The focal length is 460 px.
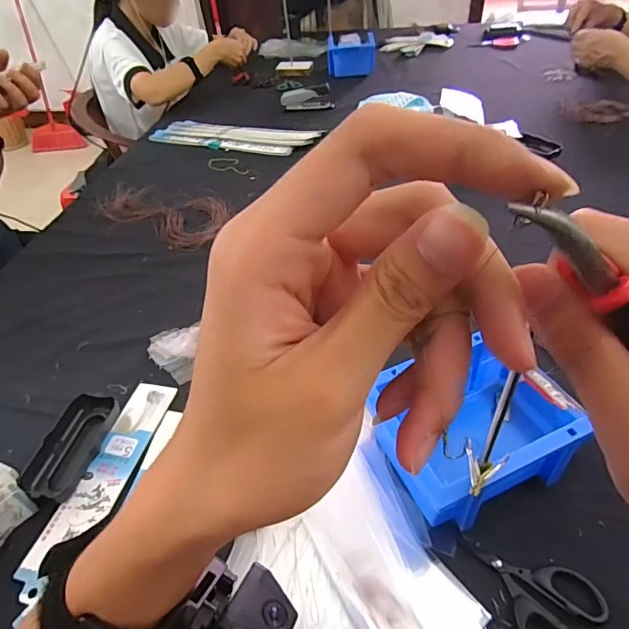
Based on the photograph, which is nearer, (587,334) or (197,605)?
(587,334)

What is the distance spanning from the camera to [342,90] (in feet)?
4.44

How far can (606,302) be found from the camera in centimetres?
12.0

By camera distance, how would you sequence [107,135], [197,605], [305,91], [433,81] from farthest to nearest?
[107,135] → [433,81] → [305,91] → [197,605]

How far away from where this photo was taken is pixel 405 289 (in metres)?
0.12

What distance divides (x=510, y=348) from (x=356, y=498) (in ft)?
0.95

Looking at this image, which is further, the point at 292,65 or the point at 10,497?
the point at 292,65

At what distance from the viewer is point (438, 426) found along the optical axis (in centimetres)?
13.5

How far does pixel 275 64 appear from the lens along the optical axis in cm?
149.4

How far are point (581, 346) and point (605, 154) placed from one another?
0.97m

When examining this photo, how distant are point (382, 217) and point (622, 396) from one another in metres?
0.09

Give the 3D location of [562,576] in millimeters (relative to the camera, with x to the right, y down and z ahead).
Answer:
(190, 201, 351)

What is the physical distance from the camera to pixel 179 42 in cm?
161.8

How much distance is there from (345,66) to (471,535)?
1366 millimetres

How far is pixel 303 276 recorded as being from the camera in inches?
5.11

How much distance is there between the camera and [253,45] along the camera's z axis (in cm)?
148.0

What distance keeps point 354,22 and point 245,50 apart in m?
0.78

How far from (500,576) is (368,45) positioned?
142.2 centimetres

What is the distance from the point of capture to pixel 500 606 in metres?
0.34

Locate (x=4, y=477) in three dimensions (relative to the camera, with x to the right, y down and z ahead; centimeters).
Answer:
(-27.8, 14.6, 41.1)

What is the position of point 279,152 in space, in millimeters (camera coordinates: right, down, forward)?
(-78, -356, 1006)

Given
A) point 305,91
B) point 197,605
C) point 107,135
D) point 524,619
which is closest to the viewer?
point 197,605
